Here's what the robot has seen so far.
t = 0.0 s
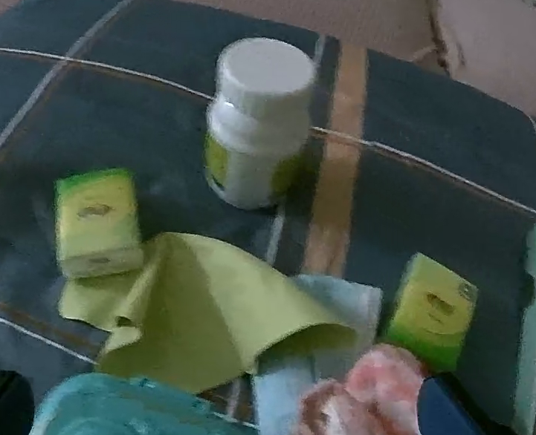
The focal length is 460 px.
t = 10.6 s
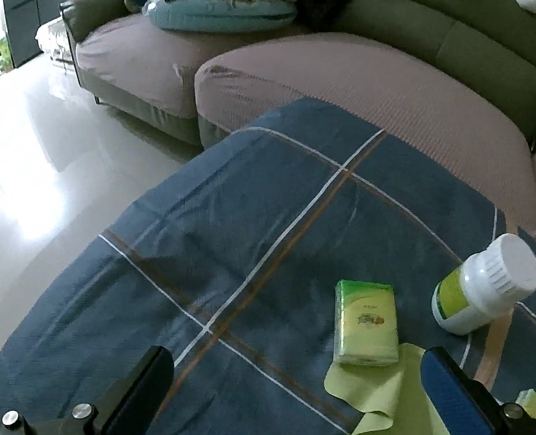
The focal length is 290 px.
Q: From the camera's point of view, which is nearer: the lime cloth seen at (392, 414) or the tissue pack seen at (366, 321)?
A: The lime cloth.
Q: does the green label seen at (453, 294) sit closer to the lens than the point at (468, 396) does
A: No.
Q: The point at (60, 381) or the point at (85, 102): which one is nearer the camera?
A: The point at (60, 381).
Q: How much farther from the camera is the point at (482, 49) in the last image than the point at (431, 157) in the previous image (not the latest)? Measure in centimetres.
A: 24.7 centimetres.
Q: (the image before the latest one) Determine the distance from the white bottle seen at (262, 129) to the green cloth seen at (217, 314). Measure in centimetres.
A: About 10.0 centimetres.
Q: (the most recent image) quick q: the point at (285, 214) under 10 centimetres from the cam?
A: No.
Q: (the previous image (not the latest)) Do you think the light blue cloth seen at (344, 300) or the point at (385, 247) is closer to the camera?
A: The light blue cloth seen at (344, 300).
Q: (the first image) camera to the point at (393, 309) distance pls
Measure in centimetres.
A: About 24.7 centimetres.
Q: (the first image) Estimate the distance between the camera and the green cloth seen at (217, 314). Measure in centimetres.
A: About 23.6 centimetres.
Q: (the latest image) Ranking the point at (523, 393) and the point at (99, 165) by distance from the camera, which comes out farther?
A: The point at (99, 165).
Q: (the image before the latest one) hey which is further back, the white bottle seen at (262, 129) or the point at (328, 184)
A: The point at (328, 184).
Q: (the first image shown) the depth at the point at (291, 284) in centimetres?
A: About 21.6 centimetres.
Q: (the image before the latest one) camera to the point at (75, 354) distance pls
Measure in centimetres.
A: About 21.1 centimetres.
